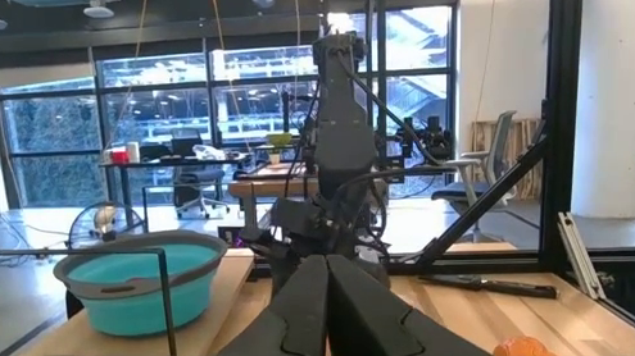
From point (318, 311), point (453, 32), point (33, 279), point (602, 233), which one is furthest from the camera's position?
point (453, 32)

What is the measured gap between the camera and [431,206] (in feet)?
12.596

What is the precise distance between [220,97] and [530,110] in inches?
122.42

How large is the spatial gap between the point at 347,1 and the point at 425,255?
4032mm

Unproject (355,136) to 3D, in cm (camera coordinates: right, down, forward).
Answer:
(3.9, -4.3, 43.7)

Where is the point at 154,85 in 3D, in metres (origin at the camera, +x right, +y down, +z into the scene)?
(-1.779, -1.013, 4.477)

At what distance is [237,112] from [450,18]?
7.840ft

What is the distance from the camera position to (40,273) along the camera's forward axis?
3.308m

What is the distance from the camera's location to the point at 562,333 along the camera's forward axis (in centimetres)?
52.8

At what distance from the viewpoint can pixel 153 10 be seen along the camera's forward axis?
173.20 inches

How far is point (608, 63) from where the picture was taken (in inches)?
144.94

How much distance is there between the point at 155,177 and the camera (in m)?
4.447

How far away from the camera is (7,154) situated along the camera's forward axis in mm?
4508

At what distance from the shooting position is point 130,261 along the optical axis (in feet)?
1.733

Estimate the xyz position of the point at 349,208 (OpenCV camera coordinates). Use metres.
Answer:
(0.034, 0.033, 0.457)

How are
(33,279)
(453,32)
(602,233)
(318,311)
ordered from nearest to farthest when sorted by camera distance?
(318,311) → (33,279) → (602,233) → (453,32)

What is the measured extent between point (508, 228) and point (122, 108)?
4014mm

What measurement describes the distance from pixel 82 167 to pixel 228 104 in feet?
5.999

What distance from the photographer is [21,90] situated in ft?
14.585

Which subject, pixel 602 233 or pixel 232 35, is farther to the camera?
pixel 232 35

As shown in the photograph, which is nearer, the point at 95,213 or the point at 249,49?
the point at 95,213

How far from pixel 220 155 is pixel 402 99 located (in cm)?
199.3

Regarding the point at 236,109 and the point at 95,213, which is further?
the point at 236,109
